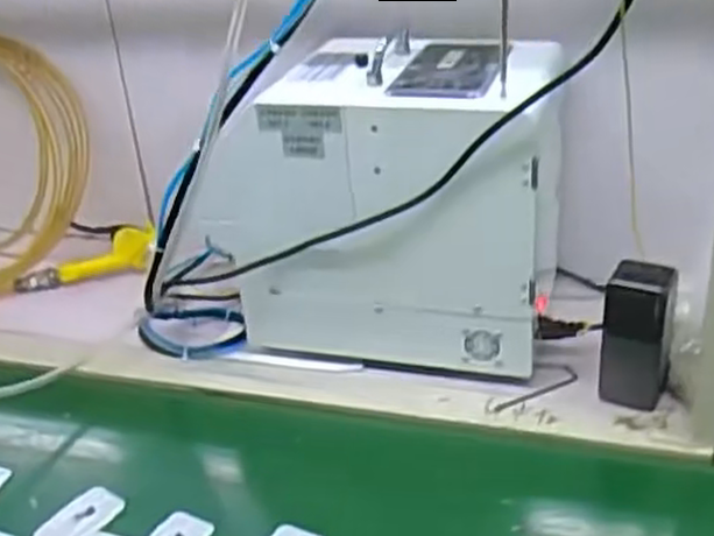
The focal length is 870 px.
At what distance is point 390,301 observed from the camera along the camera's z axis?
0.839 meters

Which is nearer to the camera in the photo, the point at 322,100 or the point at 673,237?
the point at 322,100

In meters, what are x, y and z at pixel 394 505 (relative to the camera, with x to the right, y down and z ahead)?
(0.040, 0.254, 0.933)

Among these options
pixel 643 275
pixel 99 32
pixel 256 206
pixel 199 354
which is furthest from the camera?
pixel 99 32

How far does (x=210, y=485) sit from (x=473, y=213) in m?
0.402

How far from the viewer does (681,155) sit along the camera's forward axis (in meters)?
0.860

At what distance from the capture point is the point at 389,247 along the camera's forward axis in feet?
2.681

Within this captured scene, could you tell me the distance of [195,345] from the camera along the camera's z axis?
0.952 meters

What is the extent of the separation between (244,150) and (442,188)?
0.189 meters

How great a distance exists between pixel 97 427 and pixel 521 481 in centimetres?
43.7

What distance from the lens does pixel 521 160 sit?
72.8cm

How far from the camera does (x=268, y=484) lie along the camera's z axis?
0.924 meters

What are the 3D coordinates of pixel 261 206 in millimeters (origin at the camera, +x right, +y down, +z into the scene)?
(-92, -59, 841)

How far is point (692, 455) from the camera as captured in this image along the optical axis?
740mm

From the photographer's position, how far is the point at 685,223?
87.5 centimetres

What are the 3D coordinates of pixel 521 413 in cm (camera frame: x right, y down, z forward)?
(15.4, 13.6, 81.4)

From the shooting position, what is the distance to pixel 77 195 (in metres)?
1.088

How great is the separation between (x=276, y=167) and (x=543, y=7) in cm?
33.1

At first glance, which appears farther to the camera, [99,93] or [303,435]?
[99,93]

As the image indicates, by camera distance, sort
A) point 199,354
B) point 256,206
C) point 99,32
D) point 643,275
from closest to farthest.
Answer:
point 643,275, point 256,206, point 199,354, point 99,32

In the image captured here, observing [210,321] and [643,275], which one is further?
[210,321]

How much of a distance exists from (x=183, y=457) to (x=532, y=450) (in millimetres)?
362

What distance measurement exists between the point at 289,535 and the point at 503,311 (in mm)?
271
